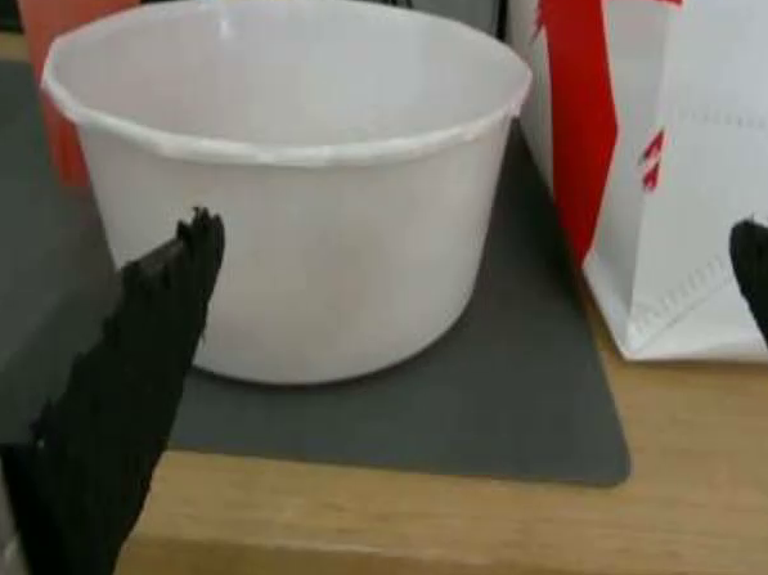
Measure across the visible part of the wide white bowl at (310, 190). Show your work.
Real size ≈ 16.7 cm
Edges: (93, 190), (497, 190)
Size in the image = 497 - 93 = 404 px
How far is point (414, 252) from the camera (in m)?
0.257
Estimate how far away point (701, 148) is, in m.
0.276
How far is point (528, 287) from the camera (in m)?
0.350
